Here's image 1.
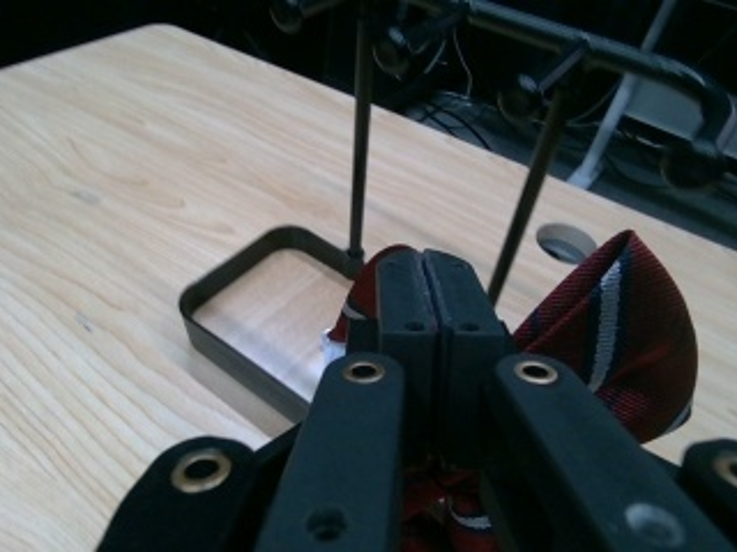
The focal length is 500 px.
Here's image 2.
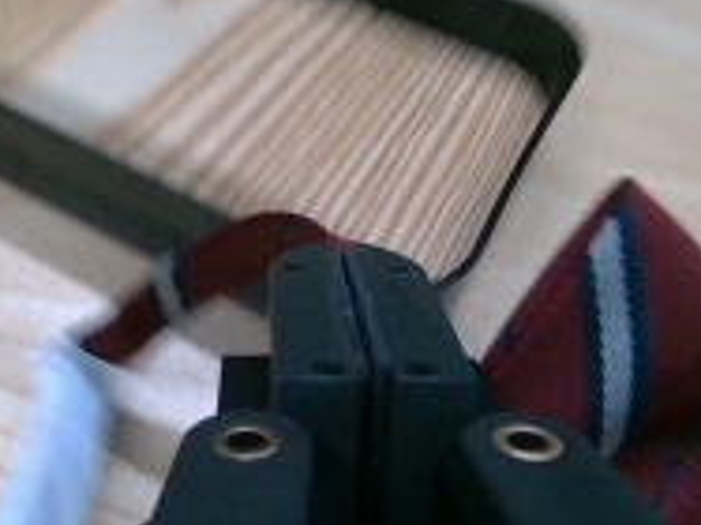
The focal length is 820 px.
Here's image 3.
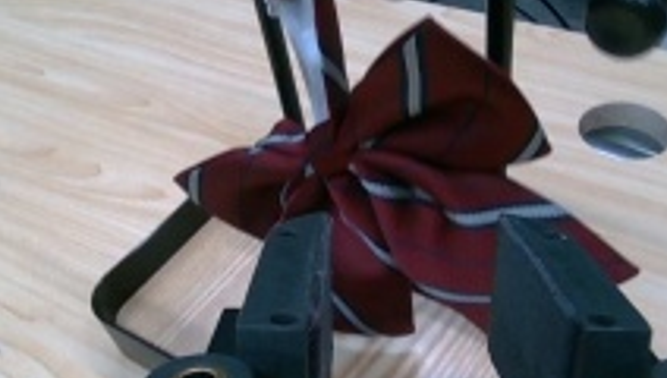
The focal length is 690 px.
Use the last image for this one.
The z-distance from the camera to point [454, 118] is 19.2 centimeters.
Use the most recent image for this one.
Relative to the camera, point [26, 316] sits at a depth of 33.0 centimeters.
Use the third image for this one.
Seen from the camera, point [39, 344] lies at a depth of 31.6 centimeters.
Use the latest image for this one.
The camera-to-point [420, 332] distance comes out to 28.3 centimeters.
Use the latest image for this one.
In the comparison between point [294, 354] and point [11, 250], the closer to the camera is point [294, 354].
